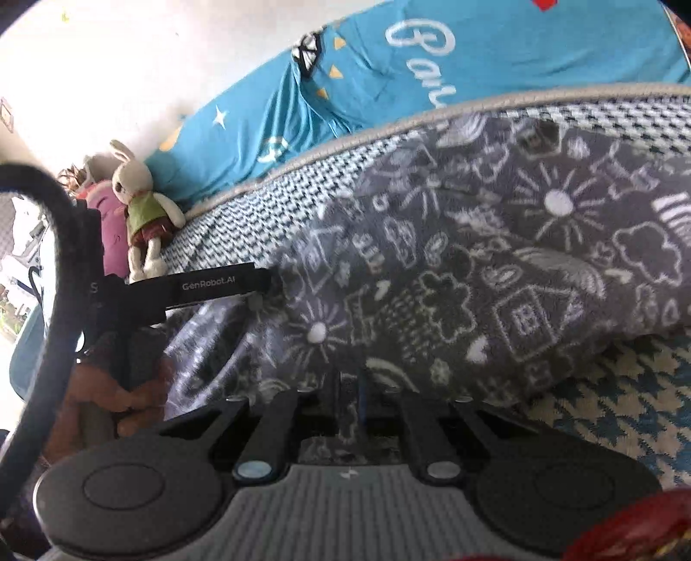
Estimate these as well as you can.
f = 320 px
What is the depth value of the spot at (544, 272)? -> I'd say 125 millimeters.
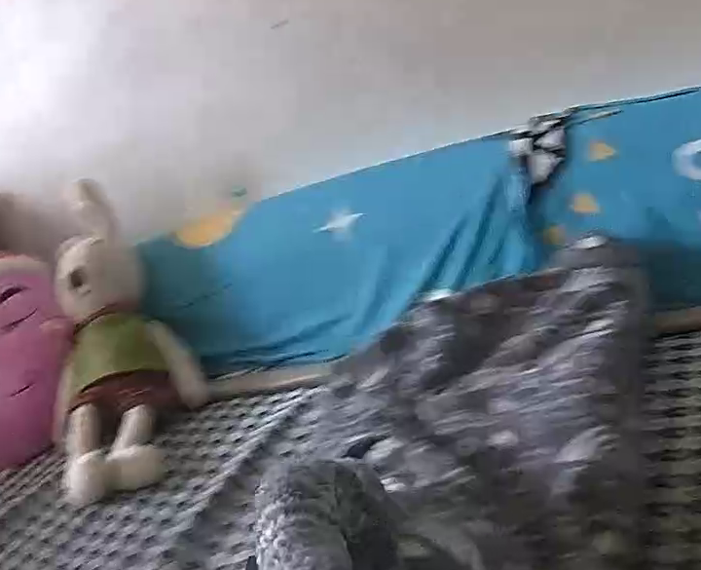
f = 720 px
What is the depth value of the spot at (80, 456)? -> I'd say 607 millimeters.
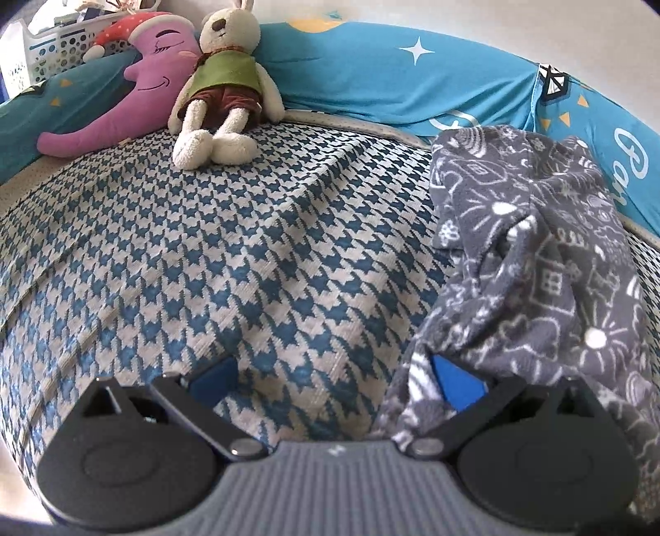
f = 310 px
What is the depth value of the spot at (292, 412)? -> I'd say 126 millimeters.
